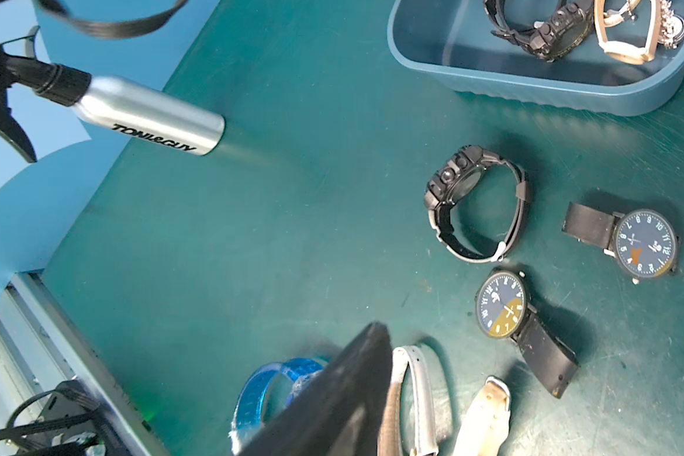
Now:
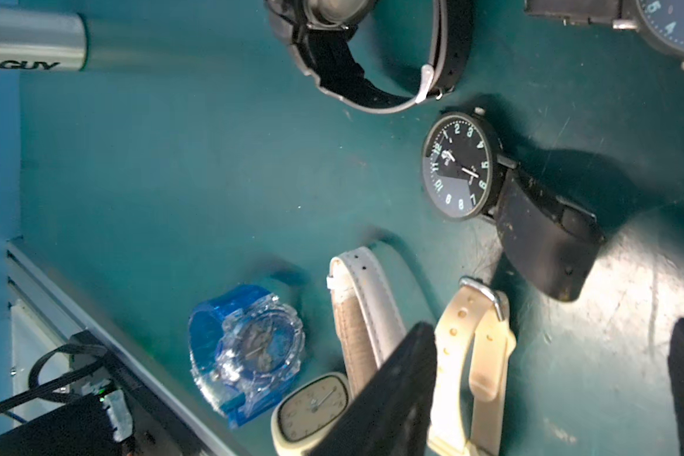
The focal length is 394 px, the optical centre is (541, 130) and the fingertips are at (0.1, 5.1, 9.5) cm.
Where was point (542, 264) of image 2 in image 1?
[547, 372]
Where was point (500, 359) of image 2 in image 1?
[495, 445]
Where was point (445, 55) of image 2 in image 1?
[513, 239]
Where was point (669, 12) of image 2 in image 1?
[630, 253]
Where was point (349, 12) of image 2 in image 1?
[460, 196]
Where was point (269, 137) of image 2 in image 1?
[359, 251]
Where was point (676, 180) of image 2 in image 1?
[621, 341]
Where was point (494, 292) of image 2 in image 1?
[508, 389]
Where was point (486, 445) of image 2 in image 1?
out of view
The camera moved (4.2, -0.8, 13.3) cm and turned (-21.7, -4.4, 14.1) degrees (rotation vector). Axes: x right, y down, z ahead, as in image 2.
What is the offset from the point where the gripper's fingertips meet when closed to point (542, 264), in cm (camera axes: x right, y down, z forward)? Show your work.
Match in image 1: (547, 372)
Lens distortion: small, but non-square pixels can throw off triangulation
Estimated depth: about 12.2 cm
Right of the camera: about 0.0 cm
Down from the camera: about 3.9 cm
Offset = (right, down, depth) - fingertips = (0.0, 3.9, 12.2) - (0.1, 5.1, 9.5) = (-0.1, -1.2, 2.7) cm
Would the fingertips close on that exact spot? no
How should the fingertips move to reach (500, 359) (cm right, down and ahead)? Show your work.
Match in image 1: (495, 445)
Lens distortion: small, but non-square pixels can throw off triangulation
Estimated depth: about 15.4 cm
Right of the camera: about -1.6 cm
Down from the camera: about 8.4 cm
Offset = (right, down, depth) - fingertips = (-1.6, 8.4, 15.4) - (0.1, 5.1, 9.5) = (-1.7, 3.3, 5.9) cm
Would the fingertips close on that exact spot? no
